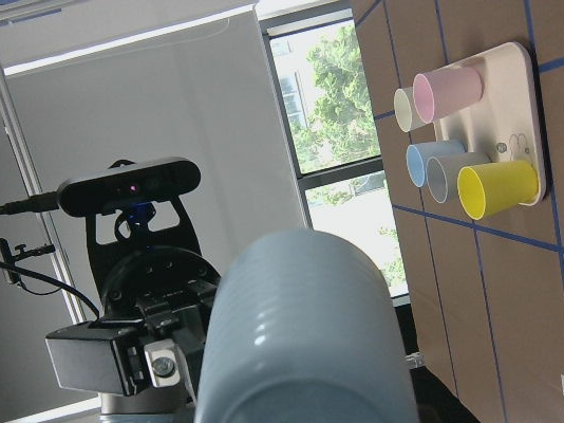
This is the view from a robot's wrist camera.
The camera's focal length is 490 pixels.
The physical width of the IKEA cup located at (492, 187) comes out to 6.5 cm.
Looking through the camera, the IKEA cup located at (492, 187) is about 65.0 cm away.
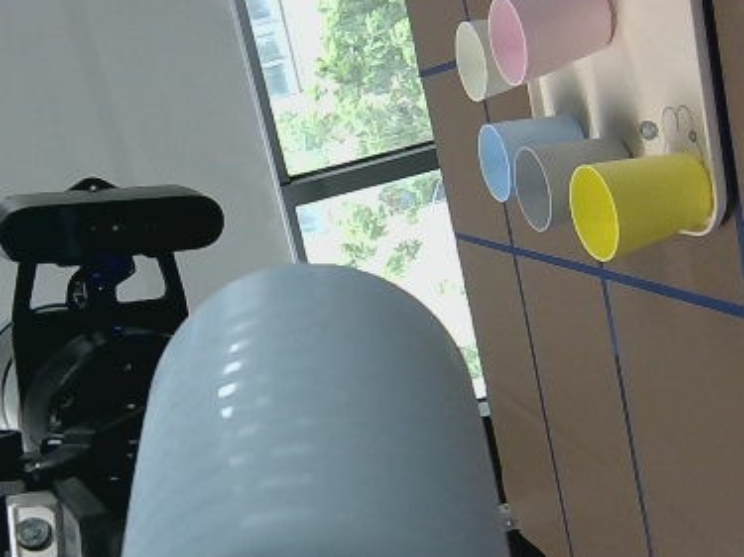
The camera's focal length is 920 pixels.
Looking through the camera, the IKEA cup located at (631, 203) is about 67.5 cm away.
